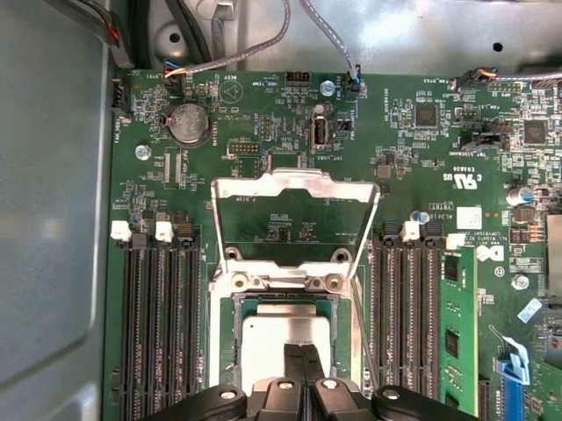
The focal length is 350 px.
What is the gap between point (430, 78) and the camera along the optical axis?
7.16 inches

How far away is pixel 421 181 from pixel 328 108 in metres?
0.061

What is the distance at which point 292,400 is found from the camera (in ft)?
0.320

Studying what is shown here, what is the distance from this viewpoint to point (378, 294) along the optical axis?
17.4cm

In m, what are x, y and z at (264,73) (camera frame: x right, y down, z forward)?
(-0.009, -0.074, 0.181)

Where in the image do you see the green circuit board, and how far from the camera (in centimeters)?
(413, 141), 18.0 centimeters

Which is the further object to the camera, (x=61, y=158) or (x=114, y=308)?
(x=114, y=308)

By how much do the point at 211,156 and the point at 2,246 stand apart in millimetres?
95

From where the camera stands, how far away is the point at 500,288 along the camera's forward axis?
177 millimetres

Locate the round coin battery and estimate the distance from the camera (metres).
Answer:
(186,123), 0.173 metres

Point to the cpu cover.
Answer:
[255,186]

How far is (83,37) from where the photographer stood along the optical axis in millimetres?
155

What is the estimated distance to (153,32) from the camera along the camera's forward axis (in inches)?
7.76

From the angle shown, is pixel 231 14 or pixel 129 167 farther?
pixel 231 14

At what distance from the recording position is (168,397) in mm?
170

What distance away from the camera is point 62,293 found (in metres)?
0.143

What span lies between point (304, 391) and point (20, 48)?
5.88 inches

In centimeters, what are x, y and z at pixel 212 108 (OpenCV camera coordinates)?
(-3.6, -5.5, 18.0)

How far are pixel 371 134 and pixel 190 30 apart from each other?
116 mm

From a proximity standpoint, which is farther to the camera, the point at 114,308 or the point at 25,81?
the point at 114,308
